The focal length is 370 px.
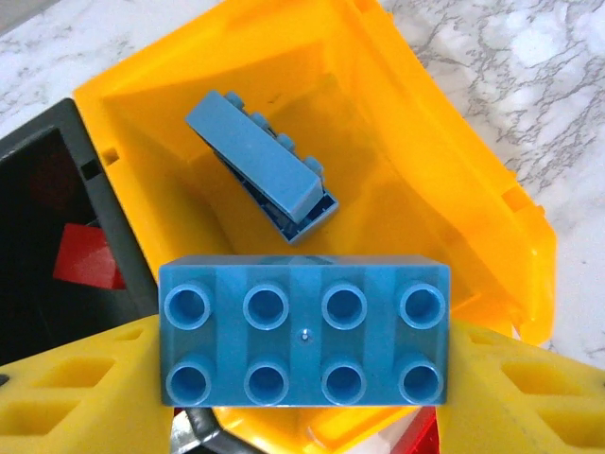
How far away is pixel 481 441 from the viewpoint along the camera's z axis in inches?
2.75

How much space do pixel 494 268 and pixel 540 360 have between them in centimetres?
8.3

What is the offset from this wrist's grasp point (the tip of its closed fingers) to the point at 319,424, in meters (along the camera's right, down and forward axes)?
(0.006, 0.048, 0.049)

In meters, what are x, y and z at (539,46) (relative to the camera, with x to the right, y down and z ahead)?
(0.131, -0.098, 0.201)

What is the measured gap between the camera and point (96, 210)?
13.8 centimetres

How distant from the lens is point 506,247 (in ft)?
0.427

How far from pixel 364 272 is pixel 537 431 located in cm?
3.9

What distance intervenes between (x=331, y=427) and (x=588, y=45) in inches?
9.15

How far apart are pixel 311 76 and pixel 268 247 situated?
0.098m

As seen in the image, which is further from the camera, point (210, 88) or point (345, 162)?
point (345, 162)

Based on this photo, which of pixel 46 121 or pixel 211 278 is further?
pixel 46 121

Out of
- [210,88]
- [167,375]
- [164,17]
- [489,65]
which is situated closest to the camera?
[167,375]

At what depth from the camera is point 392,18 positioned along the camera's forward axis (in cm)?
21.7

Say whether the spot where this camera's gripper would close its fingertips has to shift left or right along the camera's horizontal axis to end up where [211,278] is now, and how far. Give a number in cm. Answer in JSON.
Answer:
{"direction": "left", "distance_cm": 2.0}

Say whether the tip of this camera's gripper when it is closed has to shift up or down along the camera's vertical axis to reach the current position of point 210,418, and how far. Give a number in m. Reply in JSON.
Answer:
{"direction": "down", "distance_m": 0.034}

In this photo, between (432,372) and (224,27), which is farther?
(224,27)

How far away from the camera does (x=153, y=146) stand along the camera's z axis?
17.4 cm

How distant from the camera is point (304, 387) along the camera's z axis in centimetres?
7.9

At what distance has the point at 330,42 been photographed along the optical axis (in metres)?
0.177

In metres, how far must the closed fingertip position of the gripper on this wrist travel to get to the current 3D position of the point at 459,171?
0.081

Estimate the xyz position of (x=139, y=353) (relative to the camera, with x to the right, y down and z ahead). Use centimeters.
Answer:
(-3.3, 2.6, 7.5)

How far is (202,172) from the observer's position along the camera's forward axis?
21.5 cm

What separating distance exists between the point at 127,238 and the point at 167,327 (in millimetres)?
68

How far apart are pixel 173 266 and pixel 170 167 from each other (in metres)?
0.114

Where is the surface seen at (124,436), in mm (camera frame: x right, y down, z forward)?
(-34, 40, 70)

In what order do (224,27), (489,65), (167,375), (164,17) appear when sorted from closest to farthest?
(167,375) < (224,27) < (489,65) < (164,17)

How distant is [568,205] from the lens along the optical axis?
0.611ft
